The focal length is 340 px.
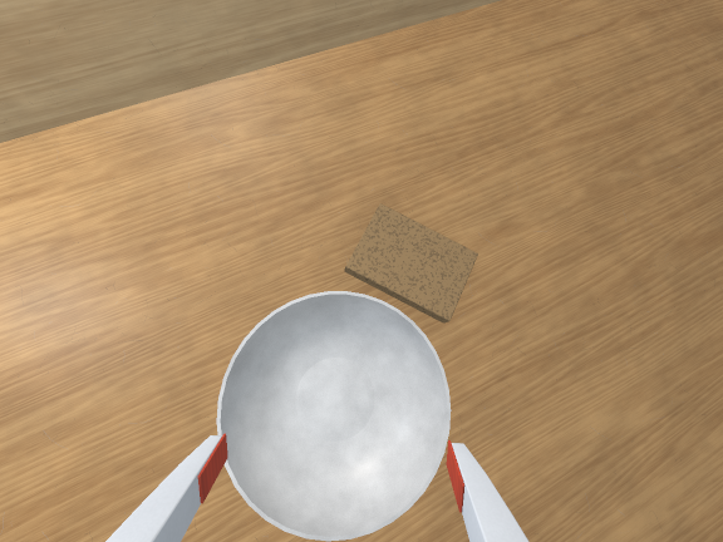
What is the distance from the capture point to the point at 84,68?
449 millimetres

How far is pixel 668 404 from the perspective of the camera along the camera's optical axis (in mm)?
388

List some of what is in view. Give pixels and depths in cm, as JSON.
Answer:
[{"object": "box", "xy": [412, 264], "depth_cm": 37.5}, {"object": "bowl", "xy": [334, 415], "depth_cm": 34.3}]

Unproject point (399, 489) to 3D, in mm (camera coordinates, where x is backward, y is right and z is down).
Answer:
(-298, 34, 190)

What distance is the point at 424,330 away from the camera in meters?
0.380

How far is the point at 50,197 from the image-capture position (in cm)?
37.3

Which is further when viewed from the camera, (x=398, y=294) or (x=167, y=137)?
(x=167, y=137)

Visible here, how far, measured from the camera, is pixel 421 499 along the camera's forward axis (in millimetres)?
336

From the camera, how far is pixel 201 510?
0.315 meters

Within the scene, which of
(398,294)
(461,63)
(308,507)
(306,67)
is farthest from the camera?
(461,63)

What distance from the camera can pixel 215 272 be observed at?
371 millimetres

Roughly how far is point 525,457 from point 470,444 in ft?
0.198

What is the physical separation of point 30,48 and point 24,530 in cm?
50.4

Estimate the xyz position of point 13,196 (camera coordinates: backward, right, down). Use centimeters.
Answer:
(-36.9, -37.2, -8.0)

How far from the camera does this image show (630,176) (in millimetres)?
466

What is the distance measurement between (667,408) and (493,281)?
23.8 cm

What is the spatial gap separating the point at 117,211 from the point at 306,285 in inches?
8.74

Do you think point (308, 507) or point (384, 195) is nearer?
point (308, 507)
